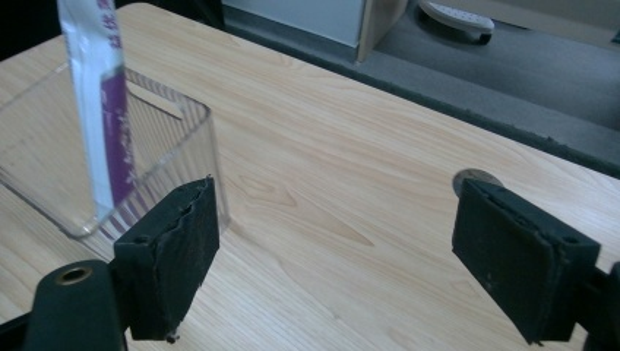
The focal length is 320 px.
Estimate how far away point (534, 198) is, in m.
0.29
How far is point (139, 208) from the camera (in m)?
0.15
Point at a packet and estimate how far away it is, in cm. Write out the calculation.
Pixel: (98, 103)
Edges: (78, 111), (125, 103)
Apparent size = sqrt((125 - 78)**2 + (111 - 103)**2) = 48 px
Physical size ~ 3.0 cm
Distance = focal length * physical size / apparent size = 320 * 3.0 / 48 = 20.0 cm
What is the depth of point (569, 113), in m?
1.30
